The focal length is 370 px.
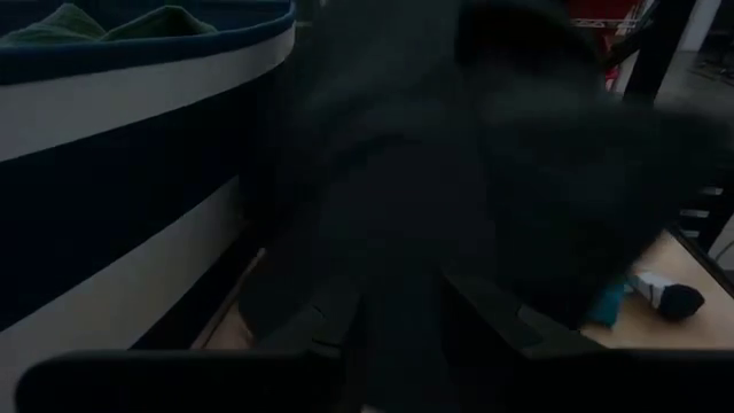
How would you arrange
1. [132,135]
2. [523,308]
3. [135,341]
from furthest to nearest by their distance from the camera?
[135,341] > [132,135] > [523,308]

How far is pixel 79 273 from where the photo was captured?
0.533 ft

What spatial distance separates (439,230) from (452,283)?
0.169 ft

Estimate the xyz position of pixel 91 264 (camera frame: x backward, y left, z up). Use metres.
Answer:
(-0.167, 0.126, -0.024)

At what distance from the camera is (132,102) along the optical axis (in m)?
0.156

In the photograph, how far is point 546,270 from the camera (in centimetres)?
12.9

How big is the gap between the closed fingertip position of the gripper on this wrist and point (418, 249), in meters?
0.031

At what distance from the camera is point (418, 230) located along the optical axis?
0.140m

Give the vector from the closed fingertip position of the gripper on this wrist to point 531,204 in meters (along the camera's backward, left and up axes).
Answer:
(-0.019, -0.046, 0.021)

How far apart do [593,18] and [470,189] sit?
221.8cm

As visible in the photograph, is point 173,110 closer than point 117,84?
No

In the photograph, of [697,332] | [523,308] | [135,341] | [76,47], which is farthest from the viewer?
[697,332]

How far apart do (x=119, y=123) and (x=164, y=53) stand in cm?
3.6

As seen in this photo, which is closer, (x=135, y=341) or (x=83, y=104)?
(x=83, y=104)

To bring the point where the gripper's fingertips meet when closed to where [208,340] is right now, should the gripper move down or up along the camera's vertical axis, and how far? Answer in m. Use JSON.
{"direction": "down", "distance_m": 0.091}

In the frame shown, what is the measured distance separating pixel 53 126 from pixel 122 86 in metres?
0.030

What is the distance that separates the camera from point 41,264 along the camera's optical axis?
14.6 centimetres

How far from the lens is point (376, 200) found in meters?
0.148

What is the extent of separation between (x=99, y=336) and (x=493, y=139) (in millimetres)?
207

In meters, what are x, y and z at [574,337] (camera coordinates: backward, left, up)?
(-0.062, -0.034, -0.021)

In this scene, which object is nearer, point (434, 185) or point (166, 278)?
point (434, 185)

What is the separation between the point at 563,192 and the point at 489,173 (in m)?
0.025

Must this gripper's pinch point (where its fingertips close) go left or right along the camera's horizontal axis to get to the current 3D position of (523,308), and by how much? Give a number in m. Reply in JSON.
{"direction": "right", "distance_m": 0.020}

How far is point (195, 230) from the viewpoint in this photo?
9.40 inches

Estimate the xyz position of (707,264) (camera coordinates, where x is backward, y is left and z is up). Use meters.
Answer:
(-0.441, -0.405, -0.064)

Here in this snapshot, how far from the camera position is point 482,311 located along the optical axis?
0.237ft

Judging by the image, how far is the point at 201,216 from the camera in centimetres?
24.2
